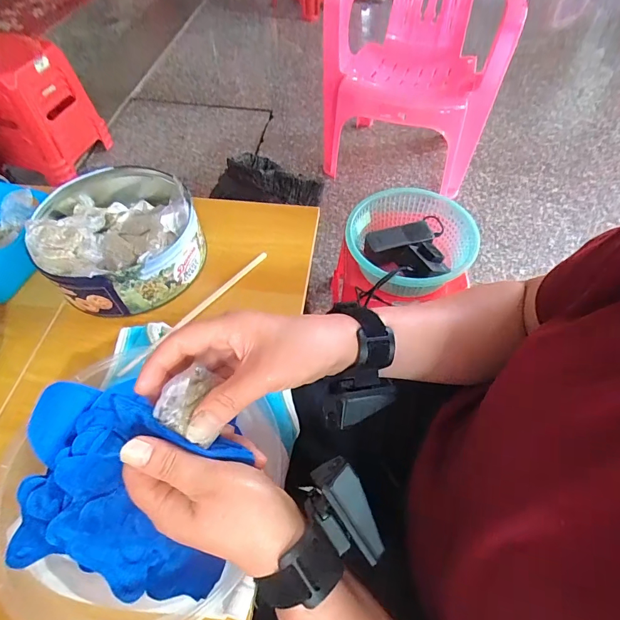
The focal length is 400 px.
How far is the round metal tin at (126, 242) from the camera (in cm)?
49.8
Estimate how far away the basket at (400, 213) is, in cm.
77.9
